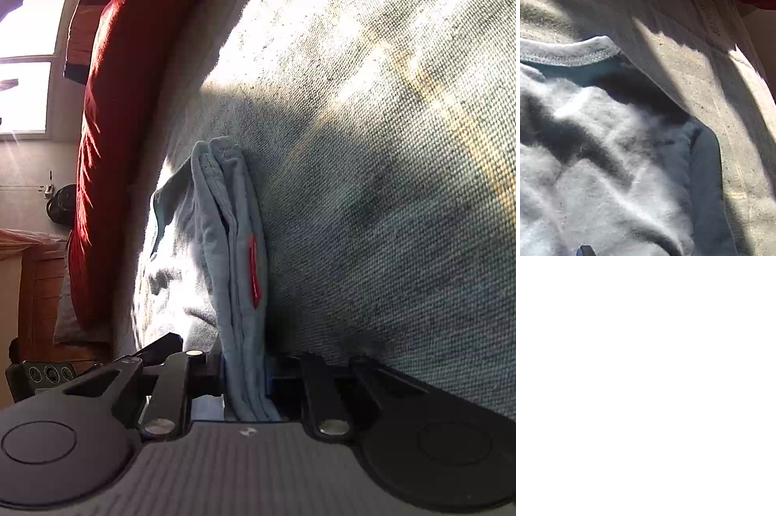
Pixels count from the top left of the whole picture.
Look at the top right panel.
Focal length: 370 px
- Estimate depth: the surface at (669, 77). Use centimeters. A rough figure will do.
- It's about 32 cm away.
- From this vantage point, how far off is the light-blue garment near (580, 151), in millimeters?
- Roughly 178 mm from the viewpoint.
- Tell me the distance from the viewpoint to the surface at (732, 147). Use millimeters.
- Looks like 373 mm.
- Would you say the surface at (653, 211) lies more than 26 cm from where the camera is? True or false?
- False
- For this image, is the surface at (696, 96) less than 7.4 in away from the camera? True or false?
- False
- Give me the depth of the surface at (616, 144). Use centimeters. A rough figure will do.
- 20 cm.
